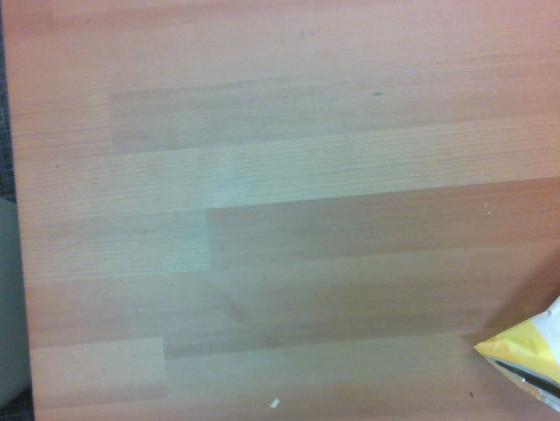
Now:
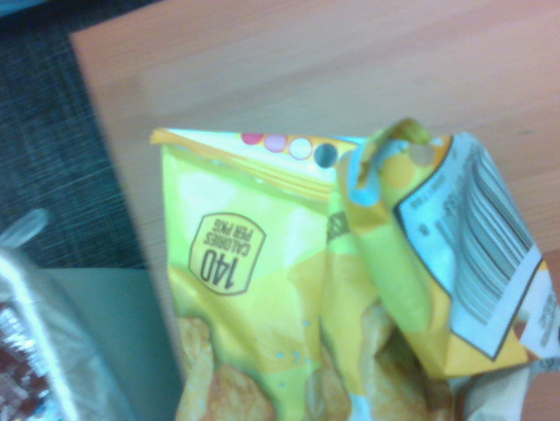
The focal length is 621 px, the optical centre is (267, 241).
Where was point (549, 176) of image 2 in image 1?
[382, 130]
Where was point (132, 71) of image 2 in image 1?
out of view
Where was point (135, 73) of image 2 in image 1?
out of view
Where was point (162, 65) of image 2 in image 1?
out of view
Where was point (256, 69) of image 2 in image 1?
out of view
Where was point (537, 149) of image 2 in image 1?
[377, 107]
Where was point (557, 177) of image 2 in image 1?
[388, 132]
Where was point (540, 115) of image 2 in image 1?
[384, 79]
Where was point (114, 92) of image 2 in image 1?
out of view
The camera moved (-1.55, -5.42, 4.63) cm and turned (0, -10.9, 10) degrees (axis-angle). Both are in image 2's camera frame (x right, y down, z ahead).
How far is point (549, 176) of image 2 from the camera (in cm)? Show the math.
Same point in image 1: (382, 130)
Lens distortion: small
With the camera's turn undone = (382, 130) rotated by (0, 10.9, -10) degrees = (487, 94)
Parallax in y = 94 − 176 = -82 px
Pixels from centre = 94 − 241 = -147 px
Depth = (focal length × move down − pixels from centre × move ahead) / parallax = (621 × (-5.42) − (-147) × 4.63) / (-82) = (-3365.82 − (-680.61)) / (-82) = -2685.21 / (-82) = 32.7 cm
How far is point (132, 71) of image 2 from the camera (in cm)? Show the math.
Same point in image 1: out of view, so can't triangulate
Depth ≈ 37.1 cm
